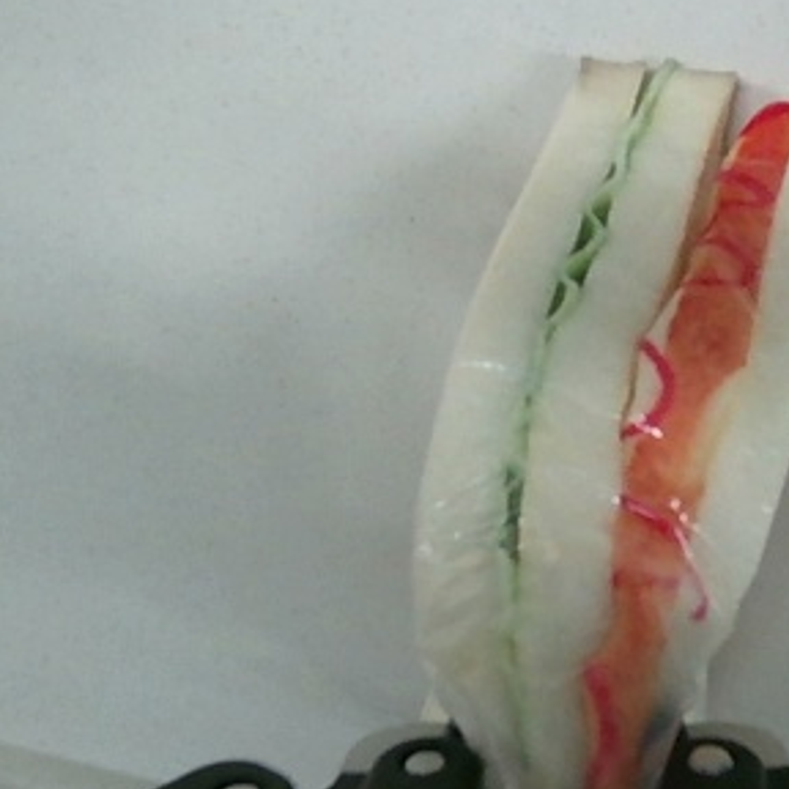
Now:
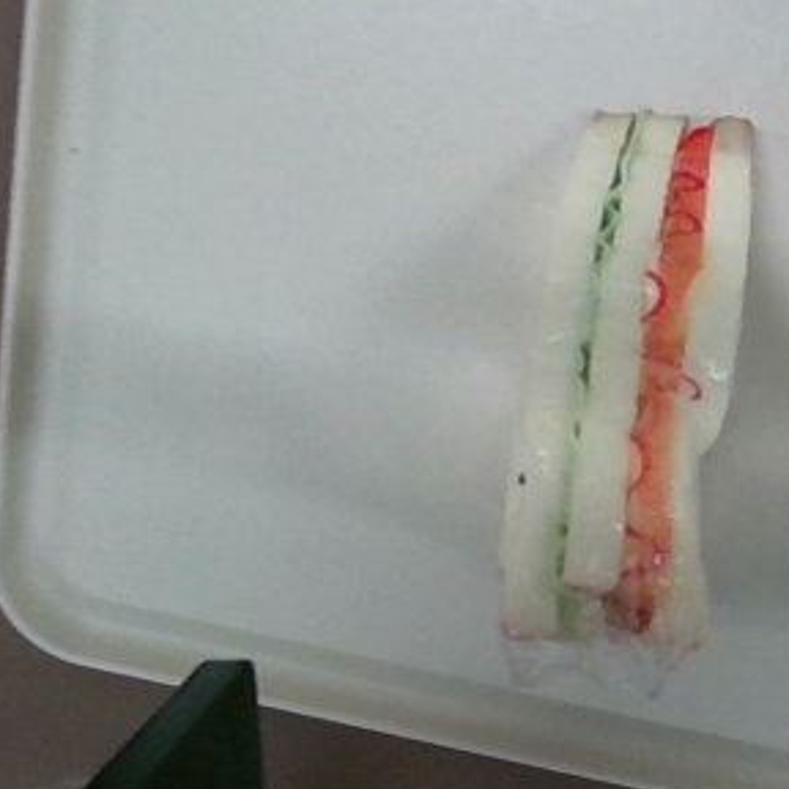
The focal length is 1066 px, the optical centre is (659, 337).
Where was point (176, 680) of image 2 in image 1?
out of view
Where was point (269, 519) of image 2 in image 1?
[141, 624]
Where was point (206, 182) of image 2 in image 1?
[11, 131]
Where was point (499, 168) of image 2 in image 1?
[462, 115]
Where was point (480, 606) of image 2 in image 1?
hidden
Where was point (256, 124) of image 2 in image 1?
[79, 40]
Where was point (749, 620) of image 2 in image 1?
out of view
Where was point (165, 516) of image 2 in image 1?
out of view
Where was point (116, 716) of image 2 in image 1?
out of view
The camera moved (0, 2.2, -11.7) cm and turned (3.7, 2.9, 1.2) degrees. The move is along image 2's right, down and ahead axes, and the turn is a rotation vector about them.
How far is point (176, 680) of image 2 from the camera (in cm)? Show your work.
In image 1: out of view, so can't triangulate
Depth ≈ 34.8 cm
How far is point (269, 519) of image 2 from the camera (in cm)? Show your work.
In image 1: (141, 624)
Lens distortion: small
Without the rotation = (141, 624) rotated by (-3.7, -2.9, -1.2) degrees = (68, 720)
Shift in x = 68 - 269 = -201 px
Pixels from centre = 68 - 659 = -591 px
Depth = (focal length * move right - pixels from centre * move ahead) / shift = (1066 * 0 - (-591) * (-11.7)) / (-201) = (0 - 6914.7) / (-201) = -6914.7 / (-201) = 34.4 cm
